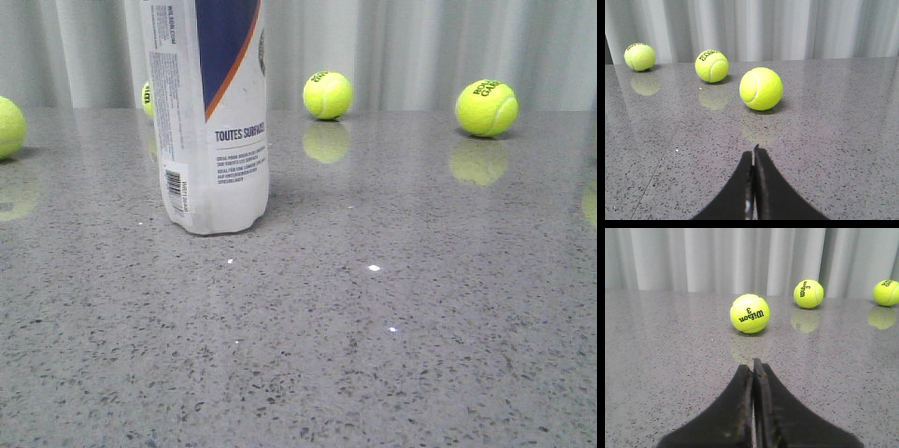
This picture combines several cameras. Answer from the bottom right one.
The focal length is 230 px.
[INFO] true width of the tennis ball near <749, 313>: 6.2cm
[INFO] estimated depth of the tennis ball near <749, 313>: 33.9cm
